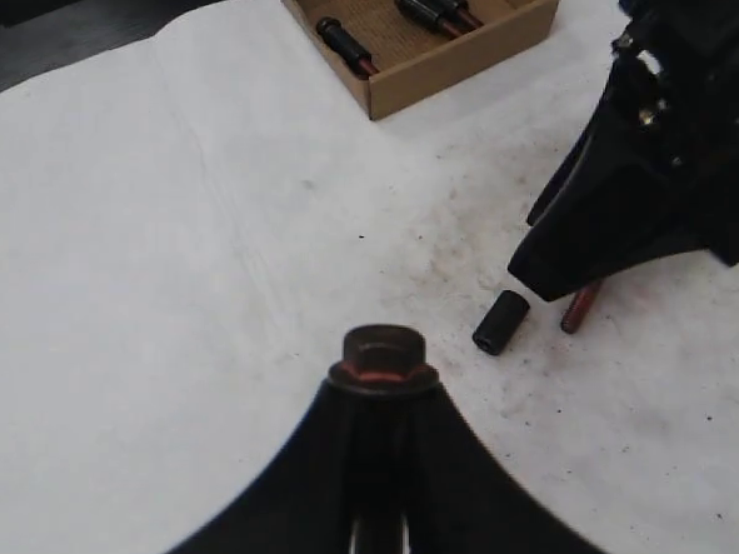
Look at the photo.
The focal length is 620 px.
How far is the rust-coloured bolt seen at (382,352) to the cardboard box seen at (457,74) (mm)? 360 millimeters
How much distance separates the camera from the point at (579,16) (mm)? 459 millimeters
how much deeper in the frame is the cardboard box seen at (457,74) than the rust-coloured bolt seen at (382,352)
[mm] 320 millimeters
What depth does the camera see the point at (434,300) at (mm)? 364 millimeters
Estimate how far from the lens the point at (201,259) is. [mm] 387 millimeters
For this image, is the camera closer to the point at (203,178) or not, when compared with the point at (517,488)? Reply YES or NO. NO
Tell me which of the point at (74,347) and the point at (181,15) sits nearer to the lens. the point at (74,347)
